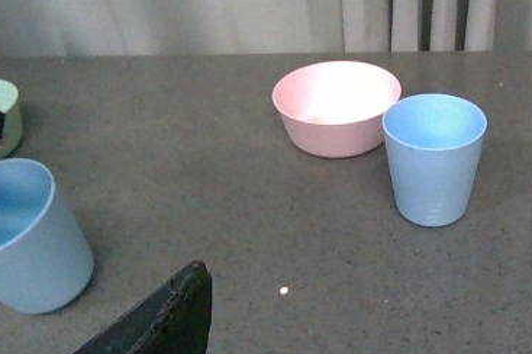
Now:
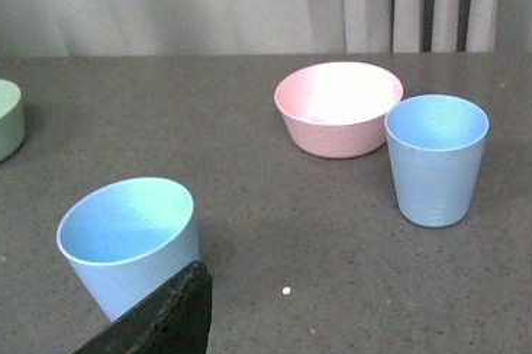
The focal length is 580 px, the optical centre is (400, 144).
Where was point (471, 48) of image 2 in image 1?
[470, 47]
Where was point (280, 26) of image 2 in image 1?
[278, 26]
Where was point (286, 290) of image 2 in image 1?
[283, 290]
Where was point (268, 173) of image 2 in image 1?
[266, 172]
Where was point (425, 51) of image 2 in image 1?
[423, 50]
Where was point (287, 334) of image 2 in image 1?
[285, 334]
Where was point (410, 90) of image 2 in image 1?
[409, 89]
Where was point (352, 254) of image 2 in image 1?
[350, 254]
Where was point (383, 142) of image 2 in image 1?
[381, 142]
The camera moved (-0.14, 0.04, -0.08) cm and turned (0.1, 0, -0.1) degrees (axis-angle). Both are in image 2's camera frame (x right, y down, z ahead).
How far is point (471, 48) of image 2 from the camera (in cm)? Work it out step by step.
In image 1: (470, 47)
Lens distortion: small
Corrected for the turn = (470, 47) rotated by (-0.1, 0, 0.1) degrees = (470, 48)
Shift in x = 470 - 471 = -1 px, too small to triangulate
Depth: about 72.4 cm
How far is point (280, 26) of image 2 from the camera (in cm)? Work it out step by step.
In image 1: (278, 26)
Lens distortion: small
Corrected for the turn = (278, 26) rotated by (-0.1, 0, 0.1) degrees = (278, 27)
Shift in x = 278 - 280 = -2 px, too small to triangulate
Depth: about 70.3 cm
